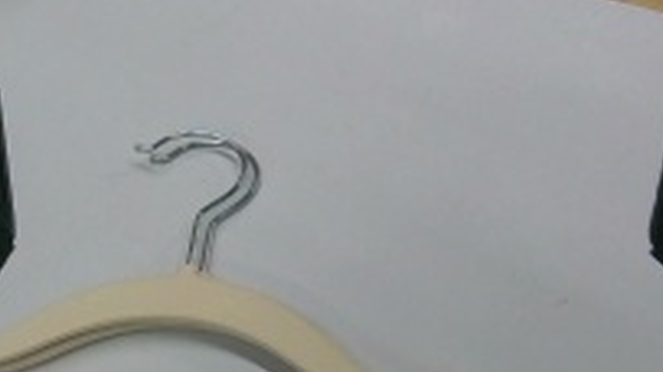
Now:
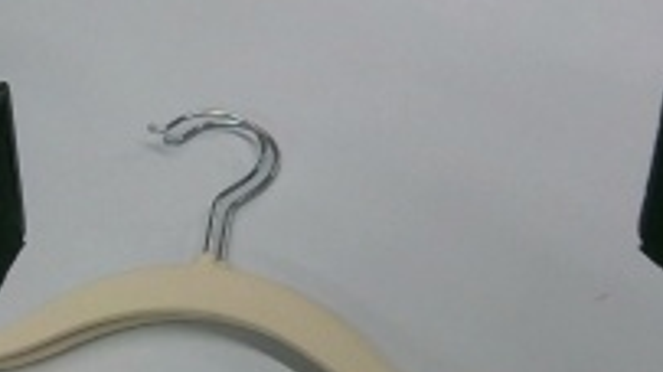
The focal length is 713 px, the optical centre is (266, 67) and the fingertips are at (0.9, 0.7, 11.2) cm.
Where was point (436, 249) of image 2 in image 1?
[408, 260]
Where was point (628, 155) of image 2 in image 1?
[596, 173]
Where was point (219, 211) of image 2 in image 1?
[202, 224]
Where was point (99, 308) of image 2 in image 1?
[87, 316]
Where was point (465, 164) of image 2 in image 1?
[438, 181]
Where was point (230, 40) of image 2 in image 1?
[214, 65]
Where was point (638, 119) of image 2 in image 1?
[602, 137]
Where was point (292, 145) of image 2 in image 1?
[272, 163]
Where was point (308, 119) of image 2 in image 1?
[289, 139]
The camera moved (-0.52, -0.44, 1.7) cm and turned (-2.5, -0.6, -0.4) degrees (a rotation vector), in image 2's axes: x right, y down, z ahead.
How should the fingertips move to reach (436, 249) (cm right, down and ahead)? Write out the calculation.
Same point in image 1: (408, 260)
Lens distortion: small
Without the rotation = (408, 260) rotated by (2.5, 0.6, 0.4) degrees = (413, 228)
Parallax in x = 413 − 436 = -23 px
Pixels from centre = 413 − 266 = 147 px
Depth = (focal length × move right − pixels from centre × move ahead) ÷ parallax = (713 × (-0.52) − 147 × 1.7) ÷ (-23) = (-370.76 − 249.9) ÷ (-23) = -620.66 ÷ (-23) = 27.0 cm
Right of the camera = (x − centre x) × depth ÷ focal length = (436 − 266) × 27.0 ÷ 713 = 6.4 cm
Down from the camera = (y − centre y) × depth ÷ focal length = (249 − 67) × 27.0 ÷ 713 = 6.9 cm
From the fingertips = (right, down, depth) − fingertips = (6.4, 6.9, 27.0) − (0.9, 0.7, 11.2) = (5.5, 6.2, 15.8) cm
Between the fingers? no
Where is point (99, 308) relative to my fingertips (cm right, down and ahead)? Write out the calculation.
Same point in image 1: (87, 316)
Lens distortion: small
Without the rotation = (87, 316) rotated by (2.5, 0.6, 0.4) degrees = (96, 280)
Parallax in y = 280 − 308 = -28 px
Pixels from centre = 280 − 67 = 213 px
Depth = (focal length × move down − pixels from centre × move ahead) ÷ parallax = (713 × (-0.44) − 213 × 1.7) ÷ (-28) = (-313.72 − 362.1) ÷ (-28) = -675.82 ÷ (-28) = 24.1 cm
Right of the camera = (x − centre x) × depth ÷ focal length = (99 − 266) × 24.1 ÷ 713 = -5.6 cm
Down from the camera = (y − centre y) × depth ÷ focal length = (308 − 67) × 24.1 ÷ 713 = 8.1 cm
From the fingertips = (right, down, depth) − fingertips = (-5.6, 8.1, 24.1) − (0.9, 0.7, 11.2) = (-6.5, 7.4, 12.9) cm
Between the fingers? no
